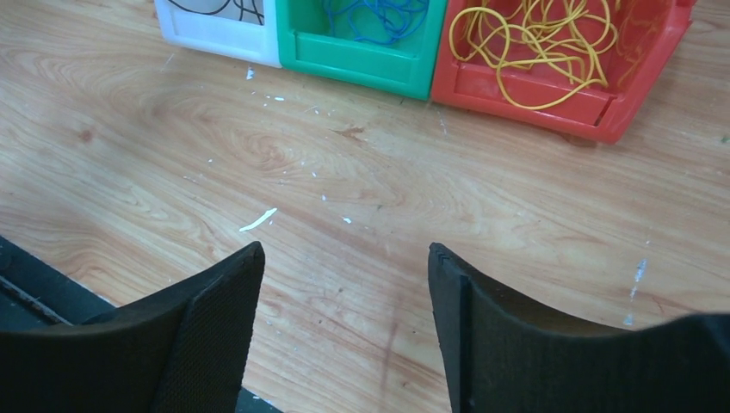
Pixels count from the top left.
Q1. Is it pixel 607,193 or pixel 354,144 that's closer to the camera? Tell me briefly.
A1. Looks like pixel 607,193.

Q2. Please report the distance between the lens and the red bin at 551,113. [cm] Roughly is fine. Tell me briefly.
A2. Estimated at 23 centimetres.

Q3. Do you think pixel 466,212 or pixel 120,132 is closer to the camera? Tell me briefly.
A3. Closer: pixel 466,212

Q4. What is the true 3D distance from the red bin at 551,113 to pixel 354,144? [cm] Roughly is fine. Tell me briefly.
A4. Somewhere around 14 centimetres.

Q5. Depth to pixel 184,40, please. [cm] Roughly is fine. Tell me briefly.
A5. 31 centimetres.

